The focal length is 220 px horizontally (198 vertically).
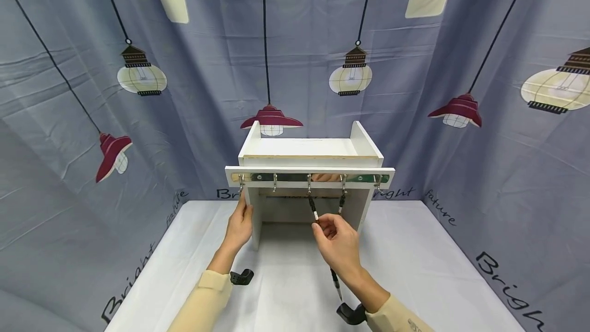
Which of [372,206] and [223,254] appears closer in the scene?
[223,254]

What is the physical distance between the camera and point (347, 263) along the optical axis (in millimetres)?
413

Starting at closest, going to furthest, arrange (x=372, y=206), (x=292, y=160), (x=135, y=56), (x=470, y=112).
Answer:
(x=292, y=160) → (x=135, y=56) → (x=470, y=112) → (x=372, y=206)

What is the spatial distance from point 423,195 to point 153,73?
1071mm

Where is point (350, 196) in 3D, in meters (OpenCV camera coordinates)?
(0.209, 0.112, 0.733)

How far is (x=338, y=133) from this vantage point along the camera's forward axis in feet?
2.381

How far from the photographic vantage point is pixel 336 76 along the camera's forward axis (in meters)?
0.613

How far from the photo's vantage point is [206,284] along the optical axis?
0.438 meters

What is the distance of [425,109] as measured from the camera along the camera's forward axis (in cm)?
70.4

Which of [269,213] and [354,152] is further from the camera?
[269,213]

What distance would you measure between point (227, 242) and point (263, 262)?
22.0cm

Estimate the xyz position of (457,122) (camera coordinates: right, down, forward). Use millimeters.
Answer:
(558, -159, 721)

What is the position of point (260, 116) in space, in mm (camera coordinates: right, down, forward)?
(-90, -175, 700)

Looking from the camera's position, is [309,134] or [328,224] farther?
[309,134]

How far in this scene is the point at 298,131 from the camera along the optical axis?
72.8cm

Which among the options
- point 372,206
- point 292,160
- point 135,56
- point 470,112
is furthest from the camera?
point 372,206

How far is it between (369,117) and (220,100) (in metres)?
0.461

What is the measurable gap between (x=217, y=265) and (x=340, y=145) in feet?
1.626

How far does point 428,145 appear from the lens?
0.791 metres

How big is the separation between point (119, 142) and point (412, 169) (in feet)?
3.142

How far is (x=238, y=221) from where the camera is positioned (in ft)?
1.792

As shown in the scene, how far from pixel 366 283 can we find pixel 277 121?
0.535m

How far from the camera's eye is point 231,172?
503 millimetres
